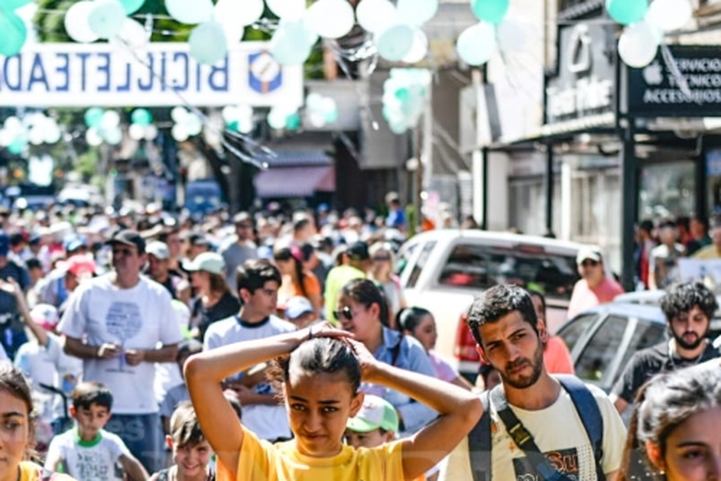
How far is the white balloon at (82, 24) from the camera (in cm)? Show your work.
Endpoints: (82, 0), (82, 43)
Physical size ~ 31.4 cm
Size in pixels = 43 - 0 = 43 px
Focal length ~ 1870 px
Distance = focal length * physical size / size in pixels = 1870 * 31.4 / 43 = 1365.5 cm
